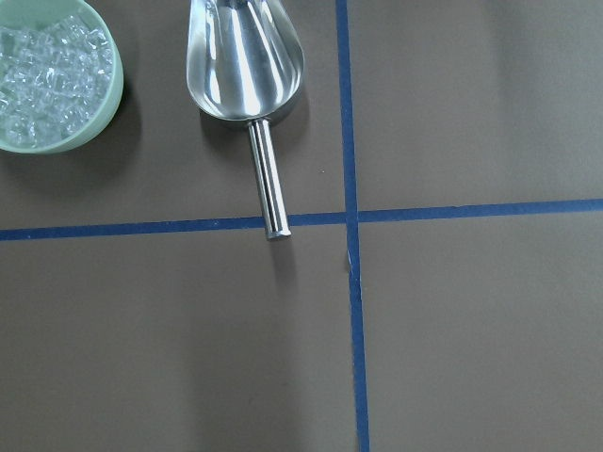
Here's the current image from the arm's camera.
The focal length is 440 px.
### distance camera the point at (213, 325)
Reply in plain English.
Looks like 14.7 in.

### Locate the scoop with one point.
(246, 56)

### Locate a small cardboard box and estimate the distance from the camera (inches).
I don't see a small cardboard box.

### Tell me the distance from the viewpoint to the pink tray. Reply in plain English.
I don't see any pink tray in this image.

